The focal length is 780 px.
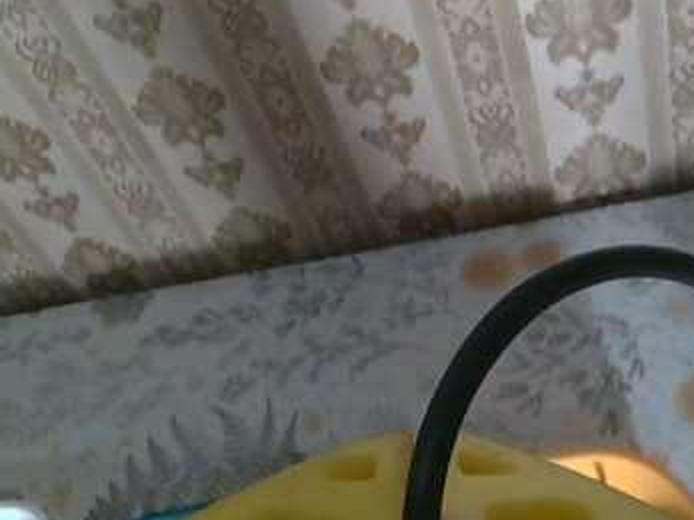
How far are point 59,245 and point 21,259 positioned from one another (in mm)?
42

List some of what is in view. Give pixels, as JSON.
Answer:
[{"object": "loose black cable", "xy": [601, 277]}]

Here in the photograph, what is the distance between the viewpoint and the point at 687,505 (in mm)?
371

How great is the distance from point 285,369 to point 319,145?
164 mm

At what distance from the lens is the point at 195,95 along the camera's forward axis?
54.6cm

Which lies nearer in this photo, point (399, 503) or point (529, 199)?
point (399, 503)

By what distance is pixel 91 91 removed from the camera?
1.801 ft

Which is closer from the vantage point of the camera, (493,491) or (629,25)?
(493,491)

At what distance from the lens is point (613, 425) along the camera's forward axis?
470 mm

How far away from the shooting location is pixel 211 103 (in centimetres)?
55.0

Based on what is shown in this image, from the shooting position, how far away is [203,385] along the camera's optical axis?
595mm

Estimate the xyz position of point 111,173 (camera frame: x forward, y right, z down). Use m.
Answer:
(0.606, -0.179, -0.067)

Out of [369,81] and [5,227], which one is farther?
[5,227]

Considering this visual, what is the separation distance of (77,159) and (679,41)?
1.445ft

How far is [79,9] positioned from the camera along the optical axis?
50.1 centimetres

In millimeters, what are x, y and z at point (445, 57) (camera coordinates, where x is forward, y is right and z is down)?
(510, 66, -136)

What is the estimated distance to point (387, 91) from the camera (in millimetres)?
533

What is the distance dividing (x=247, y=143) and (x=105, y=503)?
0.264 metres
